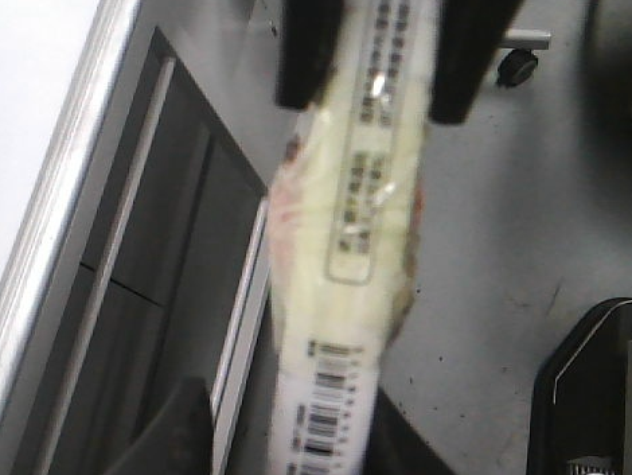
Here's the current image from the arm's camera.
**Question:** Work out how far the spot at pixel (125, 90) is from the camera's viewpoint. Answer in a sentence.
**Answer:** The depth is 13.9 inches.

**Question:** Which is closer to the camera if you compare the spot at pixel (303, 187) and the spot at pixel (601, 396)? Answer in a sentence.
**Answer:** Pretty sure it's the spot at pixel (303, 187).

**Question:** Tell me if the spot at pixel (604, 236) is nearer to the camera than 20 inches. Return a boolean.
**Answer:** false

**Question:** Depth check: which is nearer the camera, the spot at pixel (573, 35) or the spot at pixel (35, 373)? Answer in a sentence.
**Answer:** That would be the spot at pixel (35, 373).

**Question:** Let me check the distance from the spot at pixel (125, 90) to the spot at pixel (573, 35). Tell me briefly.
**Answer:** 39.9 inches or so.

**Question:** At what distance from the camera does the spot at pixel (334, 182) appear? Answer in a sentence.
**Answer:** It's 3.4 inches away.

